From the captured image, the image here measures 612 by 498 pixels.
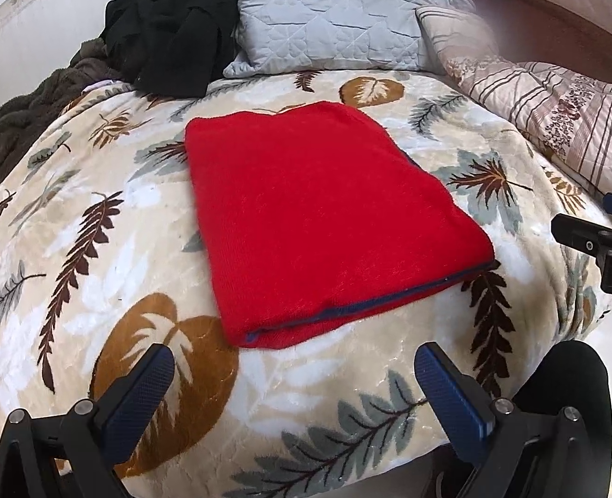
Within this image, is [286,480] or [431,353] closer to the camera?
[431,353]

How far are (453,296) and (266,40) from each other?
525 millimetres

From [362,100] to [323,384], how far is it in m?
0.417

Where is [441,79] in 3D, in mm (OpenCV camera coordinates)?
(303, -377, 500)

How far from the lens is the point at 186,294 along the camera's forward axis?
196 millimetres

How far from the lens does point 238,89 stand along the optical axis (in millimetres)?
449

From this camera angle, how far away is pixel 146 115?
42.4cm

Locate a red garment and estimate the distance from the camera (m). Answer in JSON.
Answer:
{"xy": [321, 218], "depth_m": 0.173}

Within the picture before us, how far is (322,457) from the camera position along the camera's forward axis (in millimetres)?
142

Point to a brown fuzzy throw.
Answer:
[21,121]

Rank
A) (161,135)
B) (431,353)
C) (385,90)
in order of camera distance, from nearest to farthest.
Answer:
(431,353)
(161,135)
(385,90)

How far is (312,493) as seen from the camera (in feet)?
0.442

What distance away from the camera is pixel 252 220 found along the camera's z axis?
0.169 meters

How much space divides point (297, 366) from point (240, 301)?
2.42 inches

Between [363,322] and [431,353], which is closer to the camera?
[431,353]

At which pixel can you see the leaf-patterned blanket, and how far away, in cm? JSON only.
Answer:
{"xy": [76, 236], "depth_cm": 23.5}

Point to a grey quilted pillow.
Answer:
[331,14]

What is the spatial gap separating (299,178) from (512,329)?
20.9 cm

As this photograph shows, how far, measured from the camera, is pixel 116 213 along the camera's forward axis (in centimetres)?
25.2

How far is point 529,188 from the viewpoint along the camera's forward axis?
26.6 cm

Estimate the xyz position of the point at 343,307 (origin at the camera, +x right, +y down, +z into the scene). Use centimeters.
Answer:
(2.1, 3.2, 15.2)
